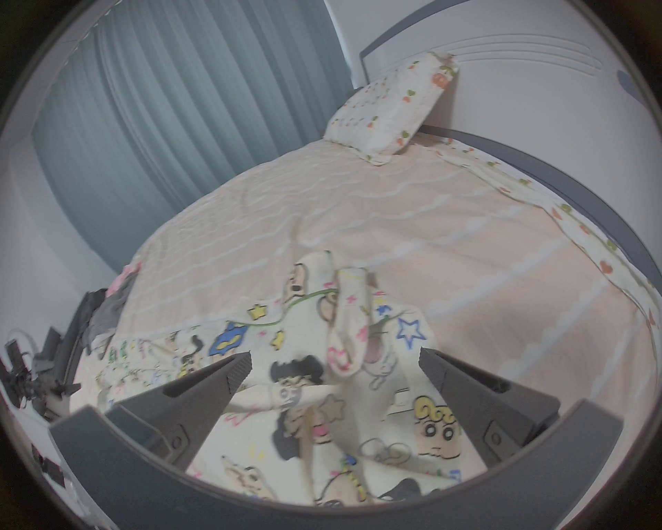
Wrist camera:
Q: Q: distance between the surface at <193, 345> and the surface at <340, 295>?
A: 20.4 centimeters.
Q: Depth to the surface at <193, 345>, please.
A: 18.3 centimeters.
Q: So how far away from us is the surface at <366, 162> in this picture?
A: 44.2 centimeters.
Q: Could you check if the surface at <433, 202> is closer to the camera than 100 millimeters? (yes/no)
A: No.
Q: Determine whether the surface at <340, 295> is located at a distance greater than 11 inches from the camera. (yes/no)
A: No.
